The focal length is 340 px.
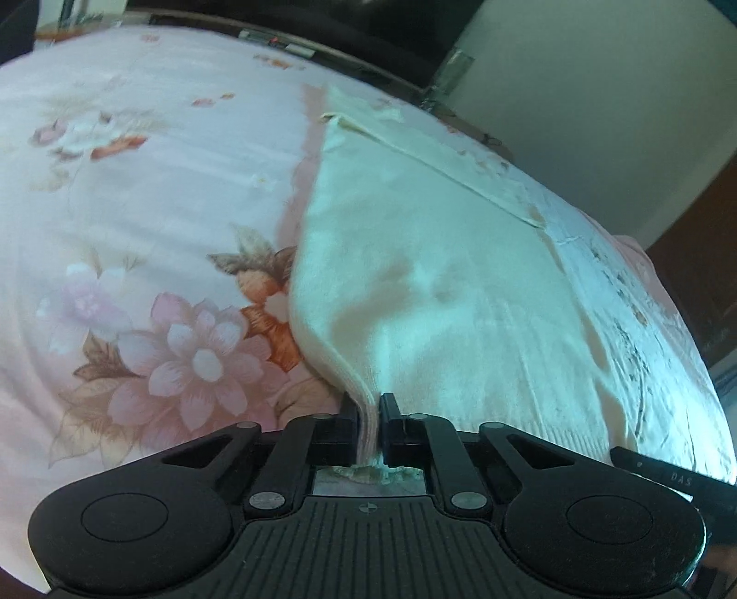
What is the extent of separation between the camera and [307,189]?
0.846ft

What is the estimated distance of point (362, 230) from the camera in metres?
0.250

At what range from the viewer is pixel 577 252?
57.5 centimetres

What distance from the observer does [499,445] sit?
0.082 meters

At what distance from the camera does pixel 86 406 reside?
0.100 metres

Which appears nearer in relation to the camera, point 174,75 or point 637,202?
point 174,75

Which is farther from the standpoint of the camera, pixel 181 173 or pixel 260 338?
pixel 181 173

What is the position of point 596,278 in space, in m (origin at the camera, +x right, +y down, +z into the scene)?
(0.434, -0.077, 0.550)

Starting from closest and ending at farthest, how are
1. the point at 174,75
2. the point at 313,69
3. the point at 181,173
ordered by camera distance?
the point at 181,173 → the point at 174,75 → the point at 313,69

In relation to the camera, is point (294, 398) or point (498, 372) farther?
point (498, 372)

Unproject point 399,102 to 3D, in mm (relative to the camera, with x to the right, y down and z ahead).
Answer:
(65, -463, 632)

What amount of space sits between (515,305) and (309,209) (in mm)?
197

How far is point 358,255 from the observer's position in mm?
229

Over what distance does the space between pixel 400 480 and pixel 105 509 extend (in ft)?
0.398

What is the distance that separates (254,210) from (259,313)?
85 millimetres

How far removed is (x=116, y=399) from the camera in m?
0.109

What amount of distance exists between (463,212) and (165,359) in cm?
34.1

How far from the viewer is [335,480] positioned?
131mm

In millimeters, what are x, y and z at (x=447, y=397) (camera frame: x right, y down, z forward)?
(44, 44, 189)

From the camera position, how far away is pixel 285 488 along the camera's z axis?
0.064m

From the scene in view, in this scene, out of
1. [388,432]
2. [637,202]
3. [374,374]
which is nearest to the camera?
[388,432]

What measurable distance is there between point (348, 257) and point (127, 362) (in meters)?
0.147

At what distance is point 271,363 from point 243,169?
165 millimetres
